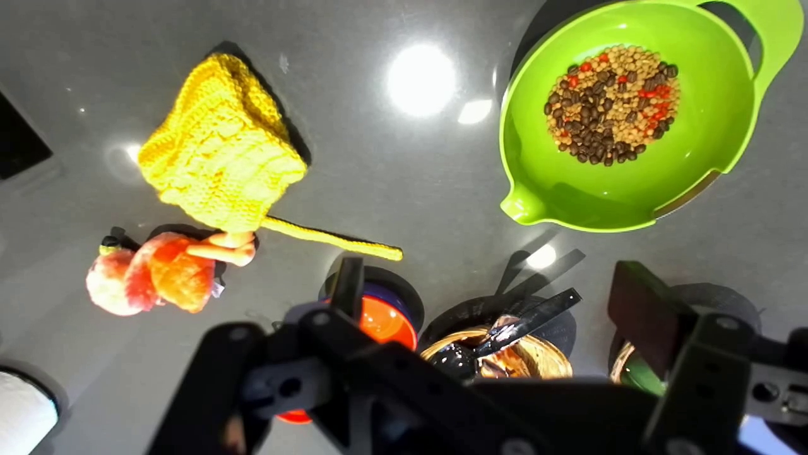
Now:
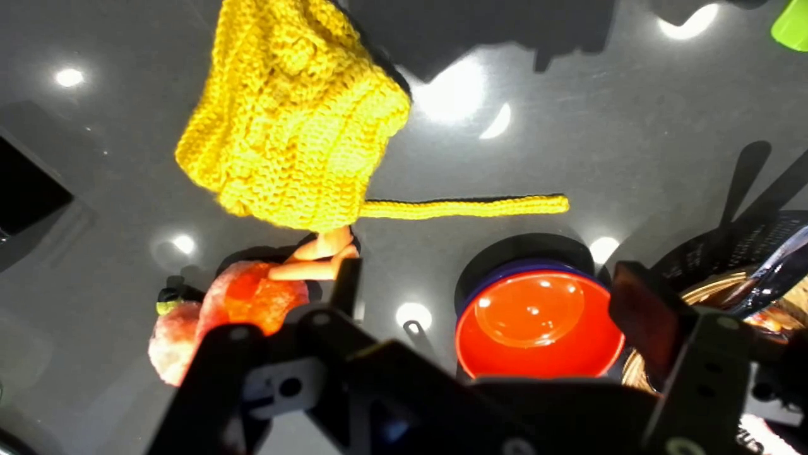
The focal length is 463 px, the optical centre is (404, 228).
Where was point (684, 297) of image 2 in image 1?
[450, 335]
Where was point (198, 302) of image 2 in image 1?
[131, 252]
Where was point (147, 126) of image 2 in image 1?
[120, 124]
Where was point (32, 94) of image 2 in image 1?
[37, 78]
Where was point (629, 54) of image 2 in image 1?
[453, 177]
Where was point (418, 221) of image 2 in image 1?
[301, 239]
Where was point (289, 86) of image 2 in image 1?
[222, 143]
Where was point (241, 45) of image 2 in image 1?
[195, 109]
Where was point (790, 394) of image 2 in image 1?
on the gripper
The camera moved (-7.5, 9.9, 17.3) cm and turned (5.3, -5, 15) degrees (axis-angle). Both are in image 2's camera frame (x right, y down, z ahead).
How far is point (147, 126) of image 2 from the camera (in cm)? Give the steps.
Match in image 1: (120, 124)
Lens distortion: small
Corrected for the turn = (120, 124) rotated by (-5.3, 5, -15) degrees = (164, 239)
Parallax in y = 239 − 126 = 113 px
Pixels from centre = 239 − 228 = 11 px
Depth = (focal length × move down − pixels from centre × move ahead) ÷ parallax = (463 × 9.9 − 11 × 17.3) ÷ 113 = (4583.7 − 190.3) ÷ 113 = 4393.4 ÷ 113 = 38.9 cm
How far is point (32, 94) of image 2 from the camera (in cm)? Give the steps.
Match in image 1: (37, 78)
Lens distortion: small
Corrected for the turn = (37, 78) rotated by (-5.3, 5, -15) degrees = (85, 218)
Parallax in y = 218 − 94 = 124 px
Pixels from centre = 218 − 228 = -10 px
Depth = (focal length × move down − pixels from centre × move ahead) ÷ parallax = (463 × 9.9 − (-10) × 17.3) ÷ 124 = (4583.7 − (-173)) ÷ 124 = 4756.7 ÷ 124 = 38.4 cm
